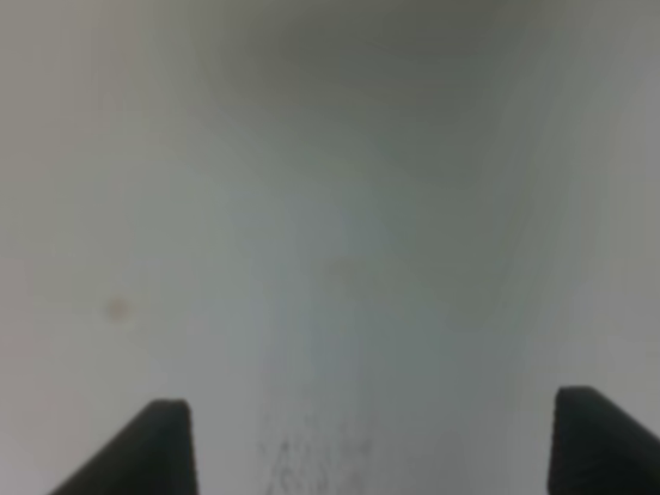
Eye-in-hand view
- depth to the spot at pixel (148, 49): 26.8 centimetres
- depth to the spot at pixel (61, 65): 26.0 centimetres
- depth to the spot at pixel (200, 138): 27.5 centimetres
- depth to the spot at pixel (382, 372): 30.0 centimetres
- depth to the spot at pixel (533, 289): 31.9 centimetres
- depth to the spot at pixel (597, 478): 10.3 centimetres
